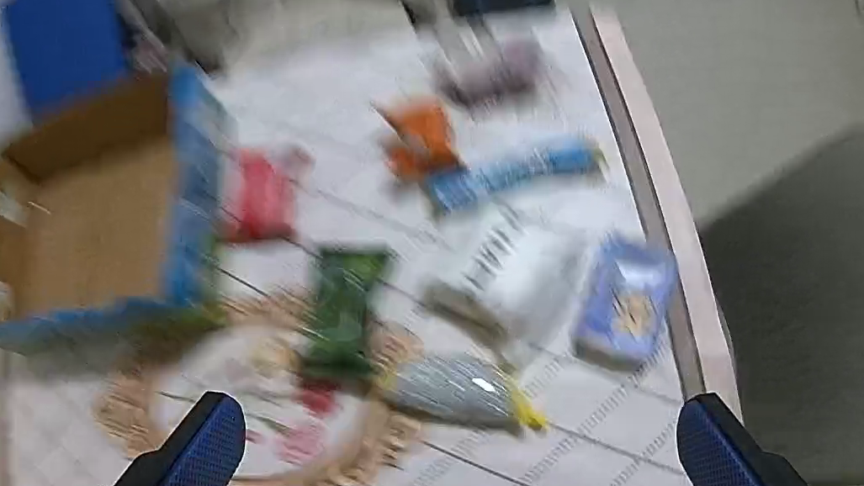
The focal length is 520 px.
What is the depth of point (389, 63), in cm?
54.4
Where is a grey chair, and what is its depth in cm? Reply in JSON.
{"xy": [852, 309], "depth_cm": 43.8}
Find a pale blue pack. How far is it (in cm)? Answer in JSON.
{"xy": [625, 304], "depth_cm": 41.2}
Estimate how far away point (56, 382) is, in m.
0.441
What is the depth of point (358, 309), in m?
0.417
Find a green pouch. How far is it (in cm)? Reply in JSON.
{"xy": [341, 313], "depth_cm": 41.5}
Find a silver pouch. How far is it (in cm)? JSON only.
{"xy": [455, 393], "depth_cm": 39.2}
